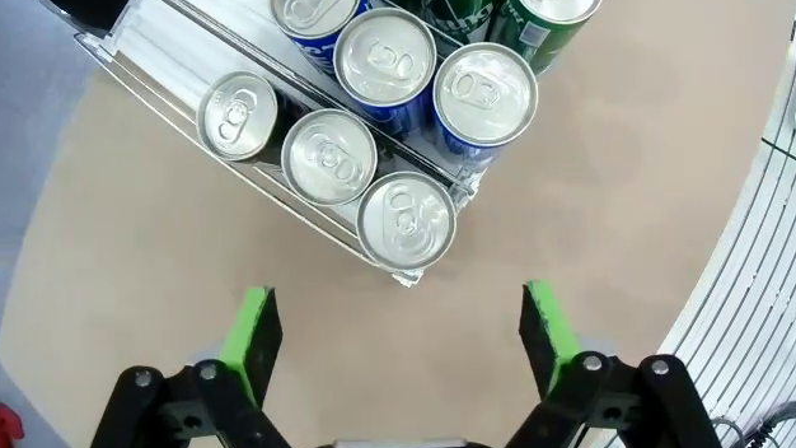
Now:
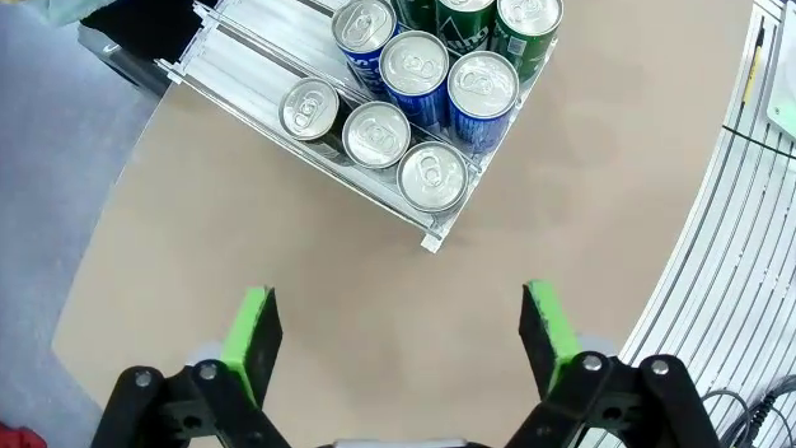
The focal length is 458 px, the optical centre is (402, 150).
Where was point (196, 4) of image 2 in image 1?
out of view
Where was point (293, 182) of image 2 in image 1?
[236, 189]
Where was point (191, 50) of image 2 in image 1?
[123, 20]
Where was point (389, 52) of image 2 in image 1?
[349, 39]
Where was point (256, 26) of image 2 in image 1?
out of view
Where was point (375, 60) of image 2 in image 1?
[330, 48]
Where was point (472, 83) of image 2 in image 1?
[469, 91]
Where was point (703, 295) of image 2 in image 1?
[712, 320]
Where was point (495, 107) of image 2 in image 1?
[501, 128]
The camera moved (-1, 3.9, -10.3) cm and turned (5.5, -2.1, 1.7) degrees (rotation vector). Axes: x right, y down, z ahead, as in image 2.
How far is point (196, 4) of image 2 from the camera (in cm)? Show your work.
Match in image 1: out of view, so can't triangulate
Depth ≈ 49.3 cm
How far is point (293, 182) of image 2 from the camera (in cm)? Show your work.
Match in image 1: (236, 189)
Lens distortion: small
With the camera's turn undone = (236, 189) rotated by (-5.5, 2.1, -1.7) degrees = (255, 238)
Parallax in y = 238 − 182 = 56 px
Pixels from centre = 238 − 150 = 88 px
Depth = (focal length × move down − pixels from centre × move ahead) / parallax = (458 × 3.9 − 88 × (-10.3)) / 56 = (1786.2 − (-906.4)) / 56 = 2692.6 / 56 = 48.1 cm
